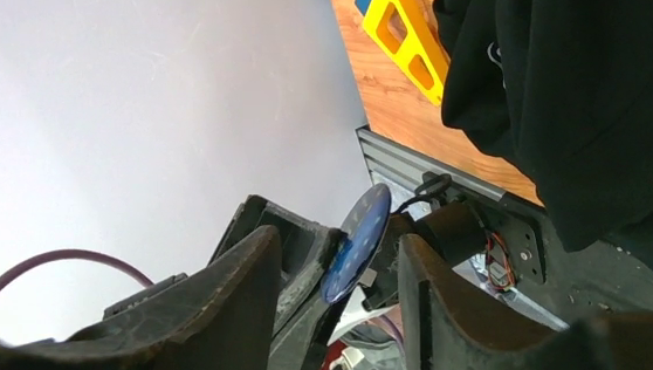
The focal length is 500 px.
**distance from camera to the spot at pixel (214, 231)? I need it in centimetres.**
The camera is 77.1 cm from the spot at pixel (214, 231).

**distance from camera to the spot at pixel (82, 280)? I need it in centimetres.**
The camera is 72.8 cm from the spot at pixel (82, 280).

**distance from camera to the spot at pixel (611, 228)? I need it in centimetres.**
The camera is 21.4 cm from the spot at pixel (611, 228).

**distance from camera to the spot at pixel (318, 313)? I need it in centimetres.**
The camera is 19.5 cm from the spot at pixel (318, 313).

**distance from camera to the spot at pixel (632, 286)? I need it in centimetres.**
The camera is 36.4 cm from the spot at pixel (632, 286).

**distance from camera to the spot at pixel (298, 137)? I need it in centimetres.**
The camera is 77.3 cm from the spot at pixel (298, 137).

